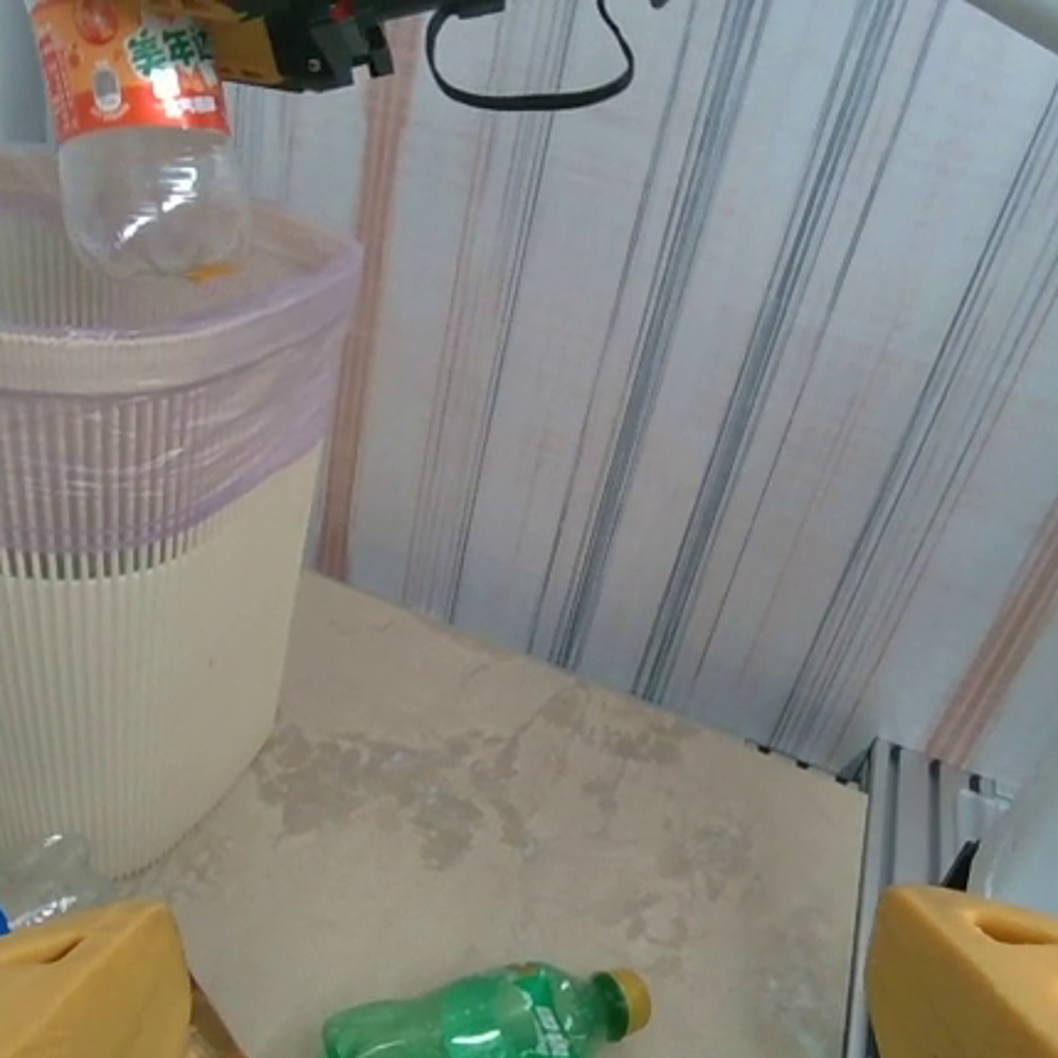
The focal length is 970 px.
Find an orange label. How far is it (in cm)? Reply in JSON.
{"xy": [122, 67], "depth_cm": 31.9}
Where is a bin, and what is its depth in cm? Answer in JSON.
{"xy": [23, 469], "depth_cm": 33.5}
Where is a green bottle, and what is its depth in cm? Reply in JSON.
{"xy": [467, 1054], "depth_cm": 39.8}
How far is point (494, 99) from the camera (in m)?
0.632
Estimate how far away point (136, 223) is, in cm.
34.6
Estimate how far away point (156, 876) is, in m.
0.503
